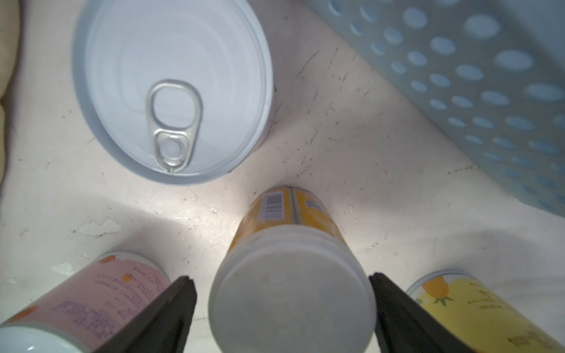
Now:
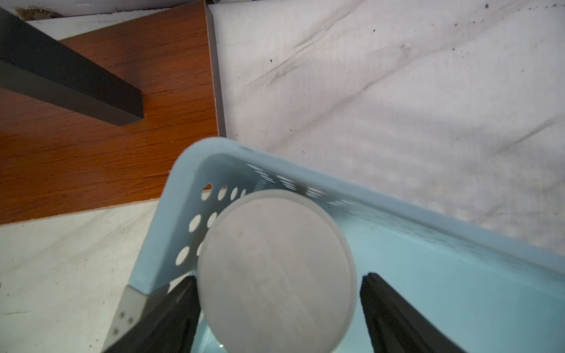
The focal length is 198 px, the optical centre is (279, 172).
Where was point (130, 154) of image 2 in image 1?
out of view
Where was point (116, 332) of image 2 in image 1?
moved
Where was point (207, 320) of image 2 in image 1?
moved
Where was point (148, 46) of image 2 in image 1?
out of view
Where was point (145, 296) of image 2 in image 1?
moved
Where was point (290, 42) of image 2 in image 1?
out of view
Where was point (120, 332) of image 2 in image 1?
moved
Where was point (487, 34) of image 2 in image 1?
out of view
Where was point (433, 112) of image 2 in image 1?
out of view
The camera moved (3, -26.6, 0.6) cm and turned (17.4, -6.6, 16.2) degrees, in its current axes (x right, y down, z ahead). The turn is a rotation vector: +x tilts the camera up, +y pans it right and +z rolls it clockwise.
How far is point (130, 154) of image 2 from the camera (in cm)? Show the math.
Match in image 1: out of view, so can't triangulate
Estimated depth ≈ 16.1 cm
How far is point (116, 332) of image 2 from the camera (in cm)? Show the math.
Match in image 1: it moved, so can't triangulate
Estimated depth ≈ 7.8 cm
